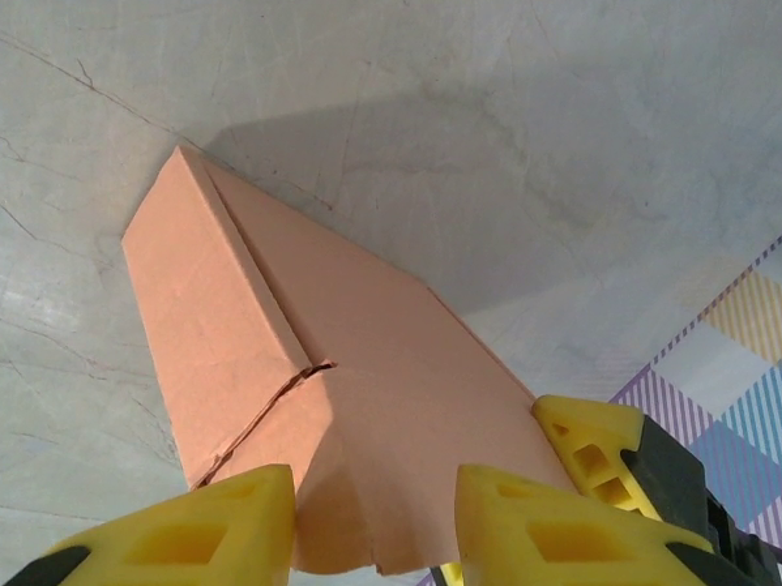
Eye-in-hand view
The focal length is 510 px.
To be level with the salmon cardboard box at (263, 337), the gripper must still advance 31 mm.
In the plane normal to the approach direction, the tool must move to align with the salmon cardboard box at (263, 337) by 25 mm to the left and 15 mm up.
